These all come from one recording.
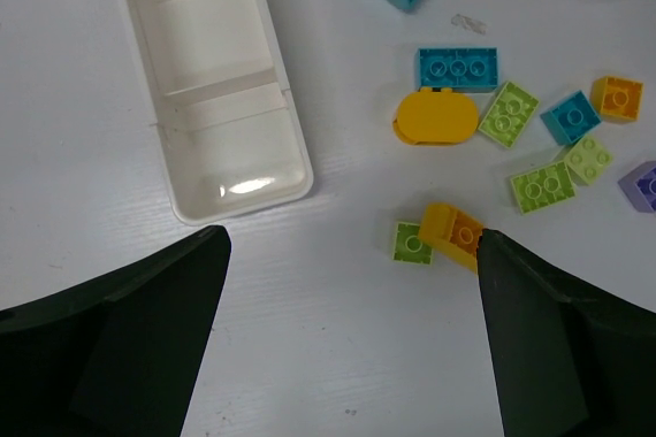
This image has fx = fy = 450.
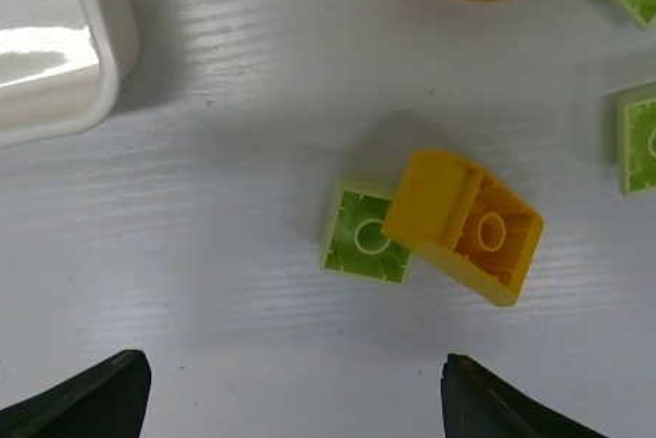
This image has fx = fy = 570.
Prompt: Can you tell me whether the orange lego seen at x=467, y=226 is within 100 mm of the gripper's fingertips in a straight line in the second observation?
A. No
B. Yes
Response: B. Yes

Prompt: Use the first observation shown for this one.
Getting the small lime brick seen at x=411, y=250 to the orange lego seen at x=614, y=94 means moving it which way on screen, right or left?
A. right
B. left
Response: A. right

